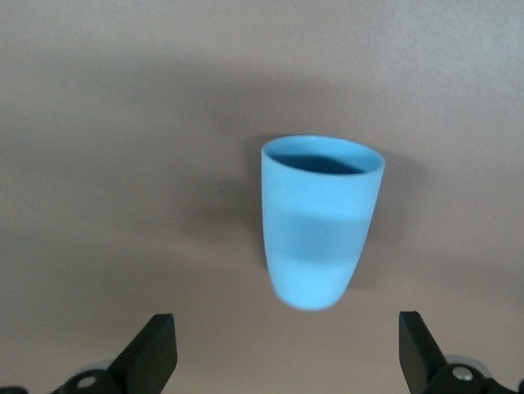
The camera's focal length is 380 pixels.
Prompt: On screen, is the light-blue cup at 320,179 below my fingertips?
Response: No.

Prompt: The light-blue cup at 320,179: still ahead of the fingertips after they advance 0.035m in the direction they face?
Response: yes

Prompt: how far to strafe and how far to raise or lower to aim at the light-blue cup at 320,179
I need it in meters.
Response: About 0.015m right and 0.056m up.

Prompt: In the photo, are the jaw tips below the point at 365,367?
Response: No.

